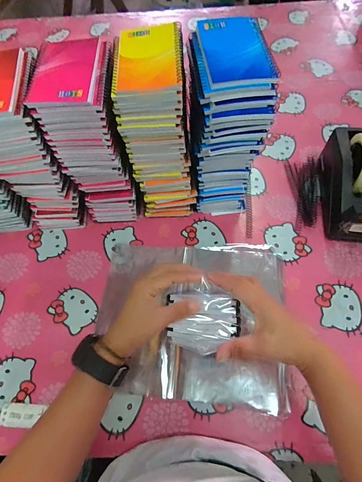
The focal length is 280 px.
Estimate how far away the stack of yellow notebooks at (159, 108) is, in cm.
48.3
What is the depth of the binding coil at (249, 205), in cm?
57.6
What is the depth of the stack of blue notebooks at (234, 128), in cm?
47.9
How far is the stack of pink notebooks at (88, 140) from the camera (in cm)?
48.8
